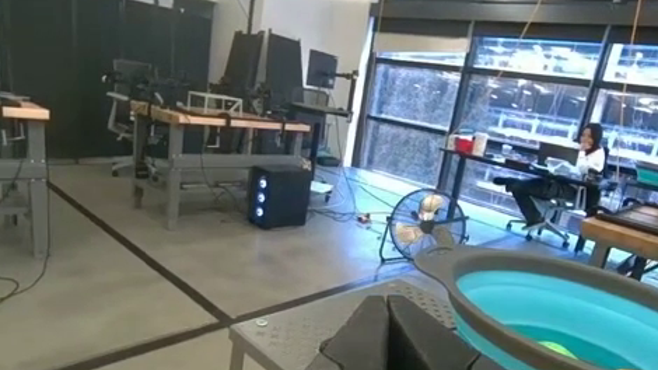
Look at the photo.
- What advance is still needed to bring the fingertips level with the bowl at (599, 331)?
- 8.7 inches
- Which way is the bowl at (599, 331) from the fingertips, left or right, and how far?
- 7.5 inches to the right
